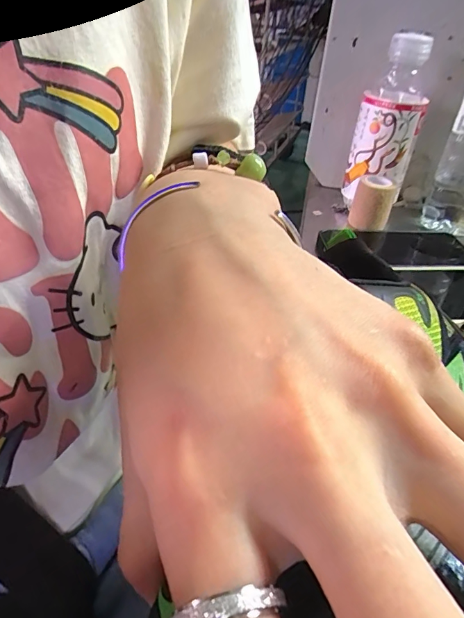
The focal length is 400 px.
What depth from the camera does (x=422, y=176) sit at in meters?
0.496

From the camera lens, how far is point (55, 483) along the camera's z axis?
237 millimetres

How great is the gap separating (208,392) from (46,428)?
5.10 inches

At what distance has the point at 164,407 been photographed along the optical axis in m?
0.087

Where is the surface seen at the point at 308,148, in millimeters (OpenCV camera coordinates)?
(100, -208, 526)

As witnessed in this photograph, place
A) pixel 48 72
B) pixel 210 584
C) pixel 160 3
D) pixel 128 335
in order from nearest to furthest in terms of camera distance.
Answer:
pixel 210 584 < pixel 128 335 < pixel 48 72 < pixel 160 3

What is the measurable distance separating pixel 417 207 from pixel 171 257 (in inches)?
18.25

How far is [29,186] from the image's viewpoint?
140 mm

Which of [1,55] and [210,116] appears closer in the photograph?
[1,55]

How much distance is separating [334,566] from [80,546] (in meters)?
0.219

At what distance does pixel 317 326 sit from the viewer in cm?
9.0

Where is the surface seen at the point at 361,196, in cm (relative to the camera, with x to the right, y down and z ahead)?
(14.1, -12.3, 44.1)

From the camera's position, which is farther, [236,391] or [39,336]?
[39,336]

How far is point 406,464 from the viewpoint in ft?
0.259

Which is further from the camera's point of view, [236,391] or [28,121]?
[28,121]

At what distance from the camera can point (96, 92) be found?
0.476 feet

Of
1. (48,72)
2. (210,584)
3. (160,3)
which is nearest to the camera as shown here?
(210,584)

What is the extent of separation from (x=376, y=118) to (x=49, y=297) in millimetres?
398

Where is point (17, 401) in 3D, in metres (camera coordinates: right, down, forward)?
(-0.087, 0.038, 0.164)

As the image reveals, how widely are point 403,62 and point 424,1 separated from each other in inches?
2.11

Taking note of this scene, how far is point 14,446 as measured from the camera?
165mm

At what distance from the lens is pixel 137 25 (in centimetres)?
15.5

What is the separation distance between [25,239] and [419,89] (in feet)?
1.367
